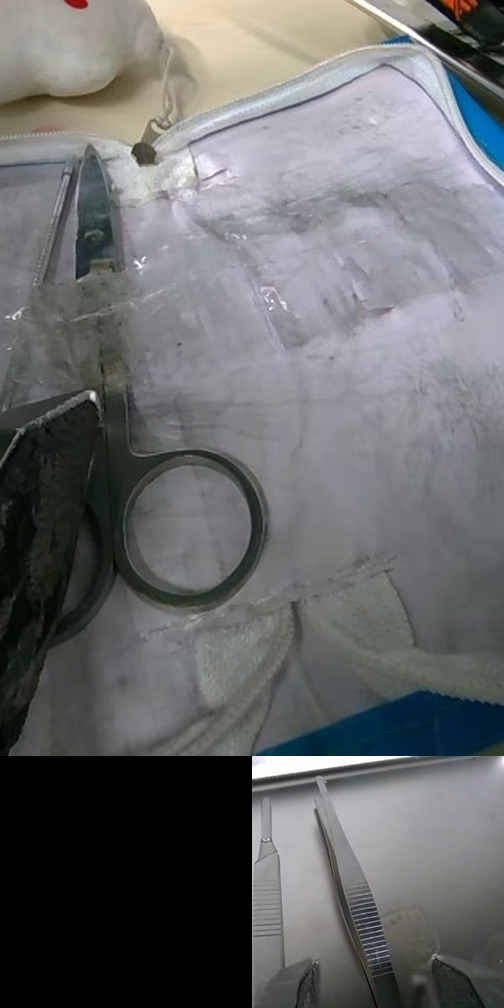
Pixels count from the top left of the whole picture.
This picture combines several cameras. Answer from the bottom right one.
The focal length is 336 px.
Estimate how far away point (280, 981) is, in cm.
8.8
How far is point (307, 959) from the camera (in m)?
0.11
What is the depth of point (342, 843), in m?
0.13
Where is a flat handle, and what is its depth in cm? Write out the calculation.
Position in the image: (267, 899)
Endpoints: (253, 900), (281, 900)
Size in pixels = 281 - 253 = 28 px
Real size ≈ 1.0 cm
Distance = focal length * real size / size in pixels = 336 * 1.0 / 28 = 12.0 cm
